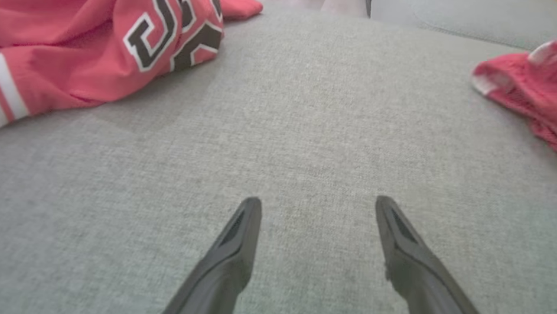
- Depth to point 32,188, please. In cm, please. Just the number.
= 14.2
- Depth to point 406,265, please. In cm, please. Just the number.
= 7.2
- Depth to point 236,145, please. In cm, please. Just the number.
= 16.1
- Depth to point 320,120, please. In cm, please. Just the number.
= 17.6
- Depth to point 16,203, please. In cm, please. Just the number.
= 13.7
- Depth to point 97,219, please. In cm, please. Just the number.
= 13.1
